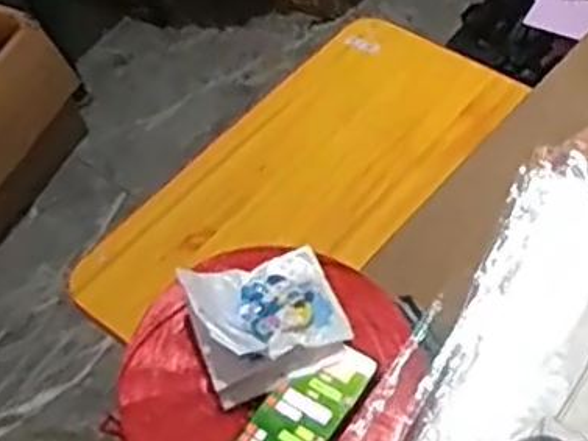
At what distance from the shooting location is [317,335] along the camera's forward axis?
0.830 metres

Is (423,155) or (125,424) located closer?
(125,424)

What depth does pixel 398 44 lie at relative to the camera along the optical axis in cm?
125.9

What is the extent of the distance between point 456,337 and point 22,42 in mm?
1474

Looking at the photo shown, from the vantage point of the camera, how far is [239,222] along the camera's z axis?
1139 mm

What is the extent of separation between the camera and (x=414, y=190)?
1127mm

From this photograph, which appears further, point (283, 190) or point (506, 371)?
point (283, 190)

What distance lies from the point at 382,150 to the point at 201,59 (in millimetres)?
1241

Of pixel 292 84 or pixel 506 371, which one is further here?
pixel 292 84

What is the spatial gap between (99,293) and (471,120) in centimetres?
52.6

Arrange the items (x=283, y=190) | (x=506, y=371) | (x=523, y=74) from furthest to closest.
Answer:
(x=523, y=74) > (x=283, y=190) > (x=506, y=371)

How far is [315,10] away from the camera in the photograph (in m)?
2.383

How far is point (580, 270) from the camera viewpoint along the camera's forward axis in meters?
0.650

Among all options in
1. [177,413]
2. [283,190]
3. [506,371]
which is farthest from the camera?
[283,190]

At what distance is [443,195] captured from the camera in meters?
1.110

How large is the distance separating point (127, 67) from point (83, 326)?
0.745 m

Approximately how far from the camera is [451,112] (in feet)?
3.950

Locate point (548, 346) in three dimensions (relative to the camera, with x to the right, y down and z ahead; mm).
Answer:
(184, 91, 634)

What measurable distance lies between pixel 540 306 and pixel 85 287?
0.629 m

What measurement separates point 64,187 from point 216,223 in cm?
109.4

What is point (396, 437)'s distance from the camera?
62.2cm

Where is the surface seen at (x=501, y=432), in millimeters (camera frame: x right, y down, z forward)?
(143, 145, 607)

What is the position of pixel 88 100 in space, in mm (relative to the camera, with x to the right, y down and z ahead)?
(-486, -292, 2195)
